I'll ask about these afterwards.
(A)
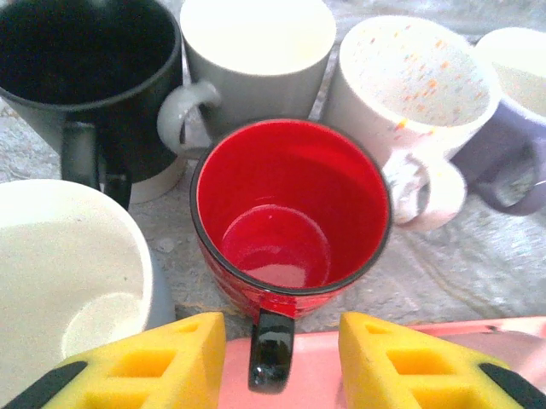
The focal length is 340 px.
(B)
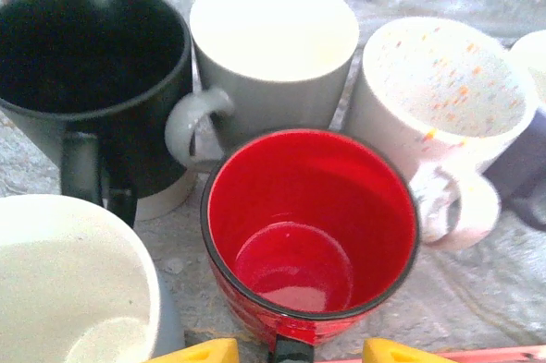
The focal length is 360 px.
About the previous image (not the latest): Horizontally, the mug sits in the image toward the right.
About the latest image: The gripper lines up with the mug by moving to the right.
